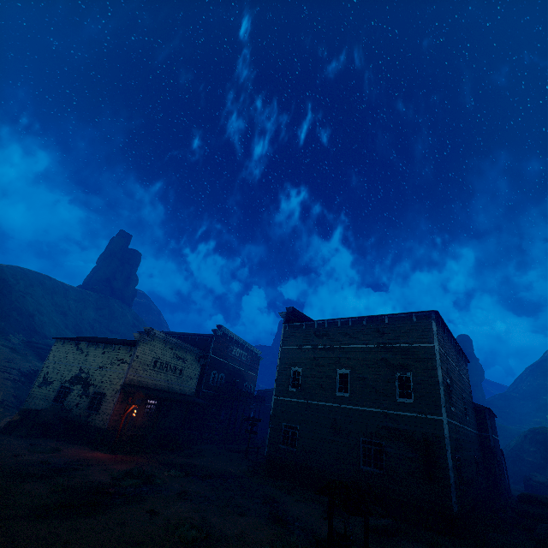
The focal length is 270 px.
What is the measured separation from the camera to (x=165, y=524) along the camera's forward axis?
917 centimetres

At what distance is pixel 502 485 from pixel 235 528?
26094 millimetres

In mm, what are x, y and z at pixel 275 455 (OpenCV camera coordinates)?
(93, 13136, 19781)

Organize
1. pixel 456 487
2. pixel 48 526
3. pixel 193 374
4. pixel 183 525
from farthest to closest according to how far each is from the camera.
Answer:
pixel 193 374, pixel 456 487, pixel 183 525, pixel 48 526

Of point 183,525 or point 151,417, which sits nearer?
point 183,525

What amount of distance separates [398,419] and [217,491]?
35.2ft

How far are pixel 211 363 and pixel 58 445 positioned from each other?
1726 cm

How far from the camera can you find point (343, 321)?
69.3 feet

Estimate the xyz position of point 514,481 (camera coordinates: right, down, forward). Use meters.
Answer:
(34.90, 30.17, 39.81)

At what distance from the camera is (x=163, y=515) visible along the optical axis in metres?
9.89

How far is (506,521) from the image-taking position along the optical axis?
17.3 m

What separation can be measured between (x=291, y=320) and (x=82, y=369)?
18.7 metres

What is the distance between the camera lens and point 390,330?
1867 cm

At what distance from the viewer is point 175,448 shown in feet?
73.6

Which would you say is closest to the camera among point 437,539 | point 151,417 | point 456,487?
point 437,539

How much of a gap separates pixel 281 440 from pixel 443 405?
11218 mm

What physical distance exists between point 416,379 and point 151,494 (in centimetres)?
1490

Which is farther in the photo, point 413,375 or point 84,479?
point 413,375

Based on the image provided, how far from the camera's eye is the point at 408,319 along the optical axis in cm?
1822

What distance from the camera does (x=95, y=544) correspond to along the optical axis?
747 centimetres

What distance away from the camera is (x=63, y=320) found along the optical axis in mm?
66438

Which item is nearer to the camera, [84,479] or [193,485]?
[84,479]

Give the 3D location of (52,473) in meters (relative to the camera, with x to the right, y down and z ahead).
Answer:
(-10.09, 9.08, 12.49)
